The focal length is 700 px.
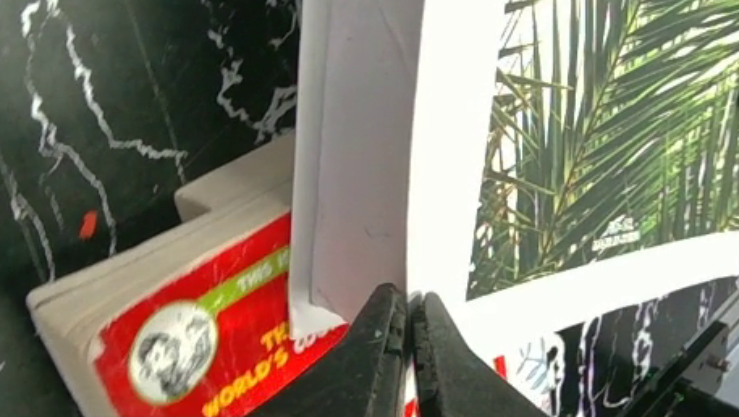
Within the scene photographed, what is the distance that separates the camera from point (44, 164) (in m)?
0.173

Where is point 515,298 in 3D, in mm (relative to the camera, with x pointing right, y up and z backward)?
(36, -22, -168)

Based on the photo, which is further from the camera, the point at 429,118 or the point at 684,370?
the point at 684,370

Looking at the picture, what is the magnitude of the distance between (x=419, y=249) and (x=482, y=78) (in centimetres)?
3.7

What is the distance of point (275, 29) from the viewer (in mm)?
206

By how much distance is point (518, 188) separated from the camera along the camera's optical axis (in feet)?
0.517

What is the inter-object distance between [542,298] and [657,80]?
2.57 inches

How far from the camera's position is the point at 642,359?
453 millimetres

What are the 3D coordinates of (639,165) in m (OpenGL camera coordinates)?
(0.074, 0.012, -0.187)

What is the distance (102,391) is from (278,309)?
0.046 m

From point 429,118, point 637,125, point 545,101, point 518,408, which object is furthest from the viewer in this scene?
point 637,125

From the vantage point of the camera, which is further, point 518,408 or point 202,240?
point 202,240

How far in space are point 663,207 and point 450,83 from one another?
99 millimetres

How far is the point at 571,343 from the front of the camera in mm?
378

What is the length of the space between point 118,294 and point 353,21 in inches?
2.93

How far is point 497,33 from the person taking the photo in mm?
139

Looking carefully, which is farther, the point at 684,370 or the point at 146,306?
the point at 684,370

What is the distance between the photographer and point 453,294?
0.153 metres

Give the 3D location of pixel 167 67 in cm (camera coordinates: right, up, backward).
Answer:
(-5.2, 3.7, -18.7)

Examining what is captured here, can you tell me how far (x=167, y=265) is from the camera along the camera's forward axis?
0.157m

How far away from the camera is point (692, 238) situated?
0.702 feet

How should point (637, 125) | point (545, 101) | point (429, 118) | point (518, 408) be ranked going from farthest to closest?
point (637, 125) → point (545, 101) → point (429, 118) → point (518, 408)

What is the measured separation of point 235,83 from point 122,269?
67 mm
